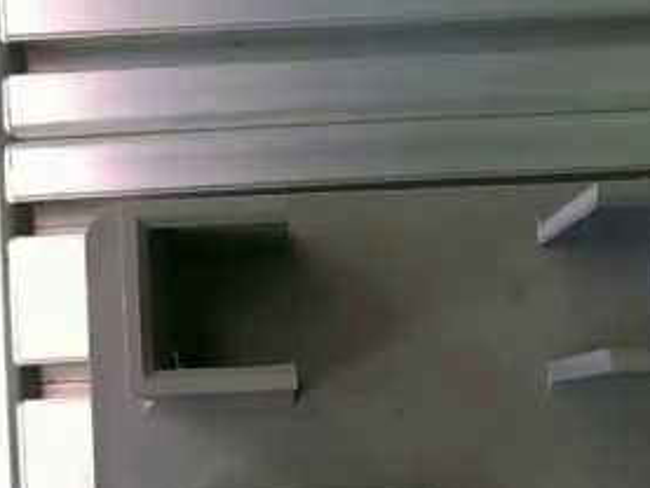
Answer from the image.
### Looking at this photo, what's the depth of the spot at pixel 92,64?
23.9 centimetres

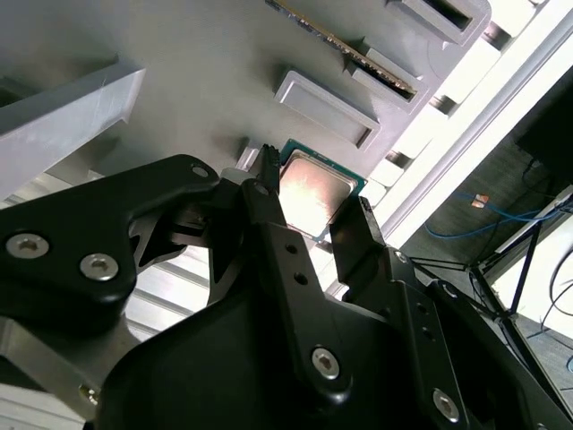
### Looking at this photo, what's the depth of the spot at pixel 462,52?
18.0 centimetres

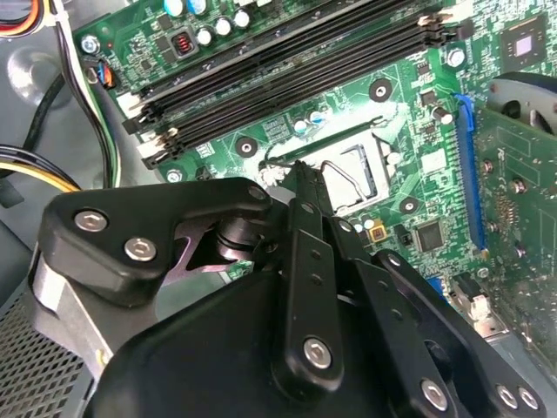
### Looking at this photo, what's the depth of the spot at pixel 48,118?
18.0 centimetres

